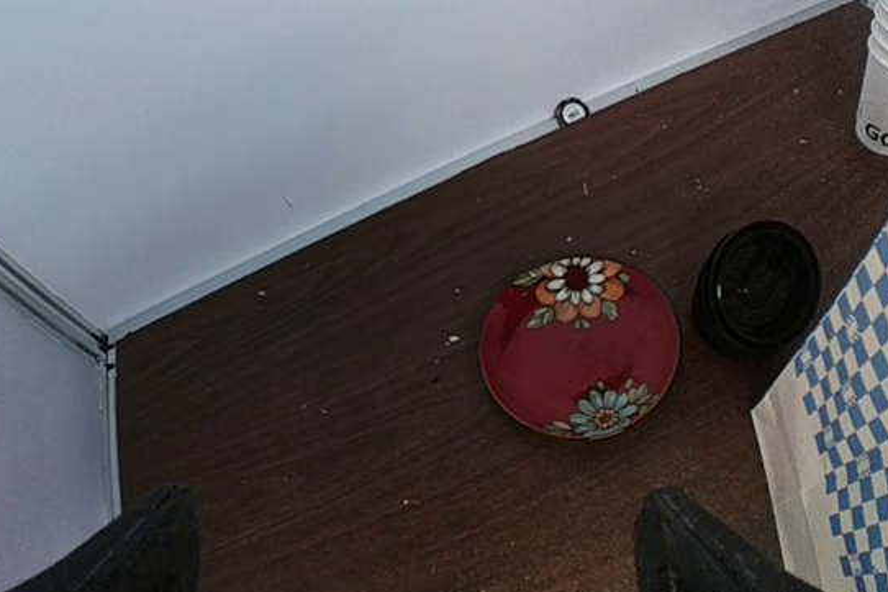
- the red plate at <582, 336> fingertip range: 35.1 cm
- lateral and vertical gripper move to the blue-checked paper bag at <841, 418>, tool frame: right 20.9 cm, then down 7.8 cm
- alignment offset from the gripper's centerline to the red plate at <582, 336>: right 13.0 cm, then down 15.6 cm
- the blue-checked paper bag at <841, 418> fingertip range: 24.1 cm
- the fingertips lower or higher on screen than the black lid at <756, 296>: lower
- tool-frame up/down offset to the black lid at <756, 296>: down 9.1 cm
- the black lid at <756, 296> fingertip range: 35.0 cm
